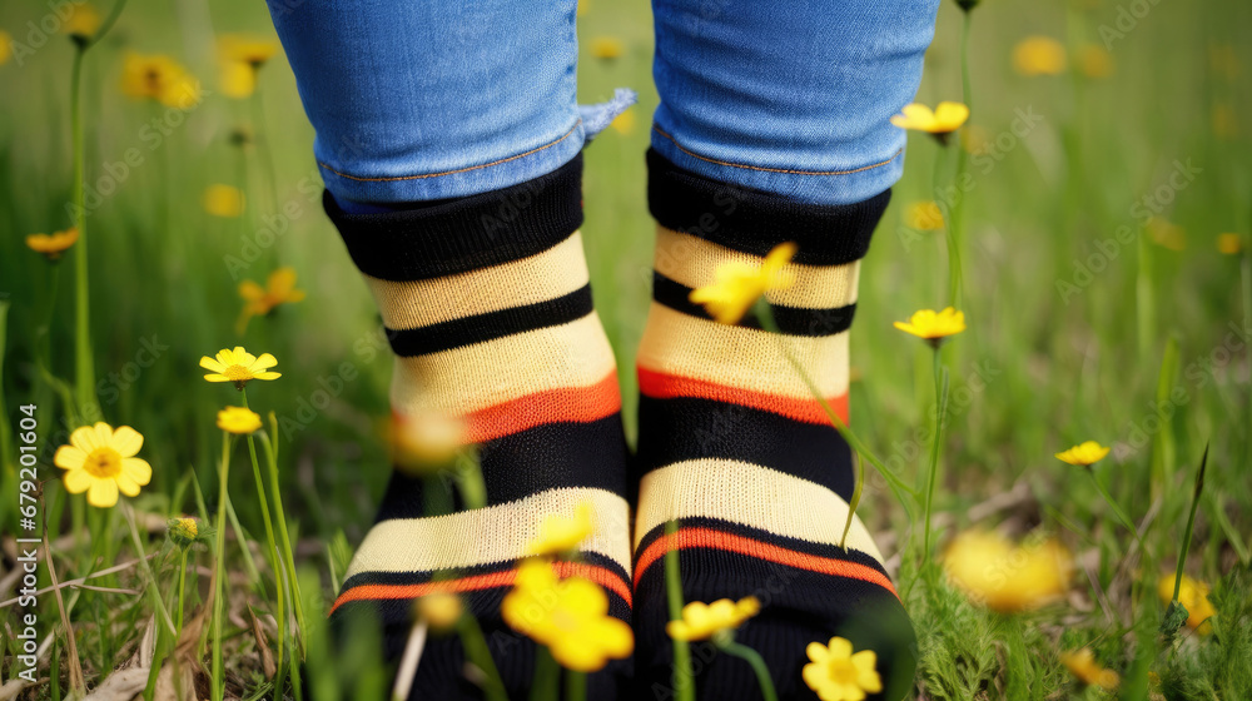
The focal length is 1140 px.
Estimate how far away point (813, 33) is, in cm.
41.4
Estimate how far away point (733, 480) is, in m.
0.460
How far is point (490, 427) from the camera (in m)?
0.462
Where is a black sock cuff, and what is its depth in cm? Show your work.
Pixel: (465, 229)
Opposite edges: (349, 252), (580, 207)
Apparent span = √((580 − 349)² + (252 − 207)²) = 235 px
Real span ≈ 8.9 cm
Distance from the camera = focal length × real span / apparent span = 1140 × 8.9 / 235 = 43.2 cm
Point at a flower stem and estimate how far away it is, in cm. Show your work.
Pixel: (933, 451)
Opposite edges: (925, 560), (967, 15)
Apparent span = √((967 − 925)² + (560 − 15)²) = 547 px
Real span ≈ 20.4 cm
Distance from the camera = focal length × real span / apparent span = 1140 × 20.4 / 547 = 42.5 cm
